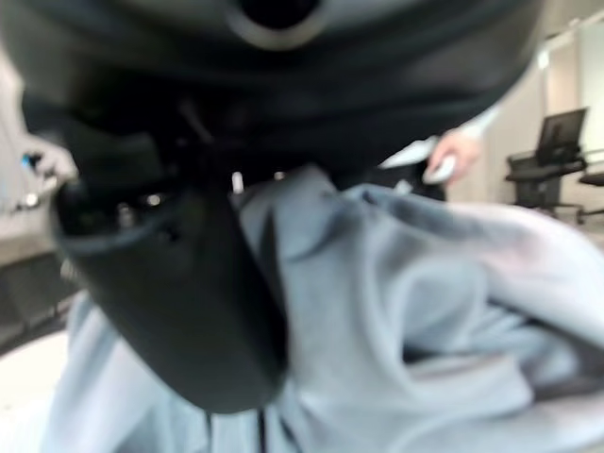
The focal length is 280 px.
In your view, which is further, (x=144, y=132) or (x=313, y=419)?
(x=313, y=419)

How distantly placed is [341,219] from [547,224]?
65 millimetres

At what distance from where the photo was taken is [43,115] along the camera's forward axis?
0.046 meters

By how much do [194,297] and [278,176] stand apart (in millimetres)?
38

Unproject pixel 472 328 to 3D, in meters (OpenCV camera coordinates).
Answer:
(0.042, 0.023, 0.071)

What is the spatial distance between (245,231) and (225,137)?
24 mm

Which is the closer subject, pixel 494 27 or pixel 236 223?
pixel 494 27

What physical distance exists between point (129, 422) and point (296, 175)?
8.2 centimetres

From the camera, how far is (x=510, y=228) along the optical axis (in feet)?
0.273

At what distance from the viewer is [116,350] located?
0.273 feet

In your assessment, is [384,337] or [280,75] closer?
[280,75]

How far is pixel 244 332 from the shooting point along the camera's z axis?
0.203 feet

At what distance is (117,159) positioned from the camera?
48mm

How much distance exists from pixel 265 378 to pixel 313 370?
0.012 meters

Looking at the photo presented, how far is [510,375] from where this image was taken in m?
0.070

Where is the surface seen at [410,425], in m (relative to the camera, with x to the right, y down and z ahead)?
(0.027, 0.047, 0.071)

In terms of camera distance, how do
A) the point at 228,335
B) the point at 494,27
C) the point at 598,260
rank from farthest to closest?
the point at 598,260, the point at 228,335, the point at 494,27

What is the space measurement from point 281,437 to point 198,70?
0.088m

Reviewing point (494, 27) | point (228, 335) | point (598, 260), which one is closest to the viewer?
point (494, 27)

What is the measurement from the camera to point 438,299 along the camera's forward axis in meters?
0.069

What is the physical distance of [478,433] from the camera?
73 mm

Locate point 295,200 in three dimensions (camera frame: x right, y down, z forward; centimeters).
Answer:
(-0.1, -0.9, 7.0)

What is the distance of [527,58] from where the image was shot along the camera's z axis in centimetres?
4.6
